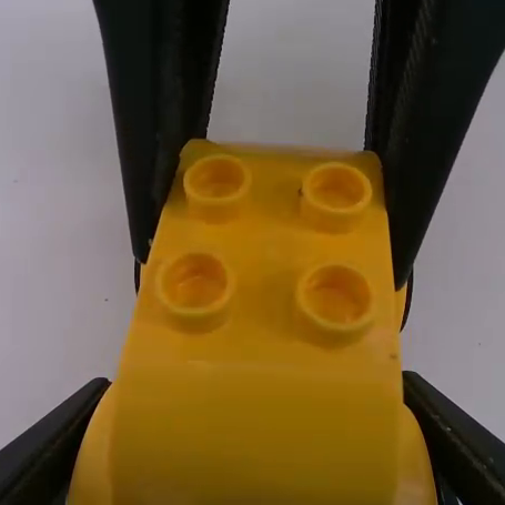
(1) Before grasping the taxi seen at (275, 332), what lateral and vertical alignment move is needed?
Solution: 0.3 centimeters right, 3.9 centimeters up
